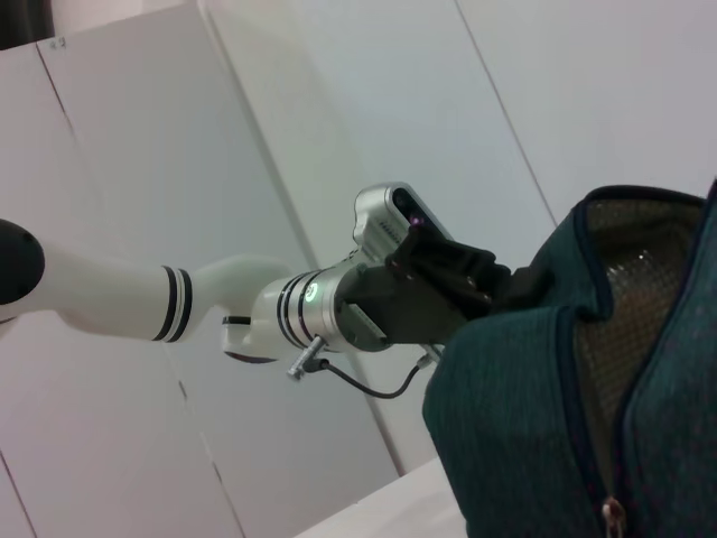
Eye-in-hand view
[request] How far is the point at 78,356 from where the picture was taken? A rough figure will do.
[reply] 5 feet
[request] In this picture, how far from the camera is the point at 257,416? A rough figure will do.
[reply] 5 feet
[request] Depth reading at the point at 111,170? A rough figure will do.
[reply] 5 feet
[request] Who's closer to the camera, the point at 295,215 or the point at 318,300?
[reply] the point at 318,300
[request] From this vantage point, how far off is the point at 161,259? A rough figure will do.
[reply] 5 feet
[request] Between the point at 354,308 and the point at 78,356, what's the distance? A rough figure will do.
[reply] 4 feet
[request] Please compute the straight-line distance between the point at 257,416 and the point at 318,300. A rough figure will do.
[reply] 4 feet
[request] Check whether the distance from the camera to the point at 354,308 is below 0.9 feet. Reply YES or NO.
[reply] NO
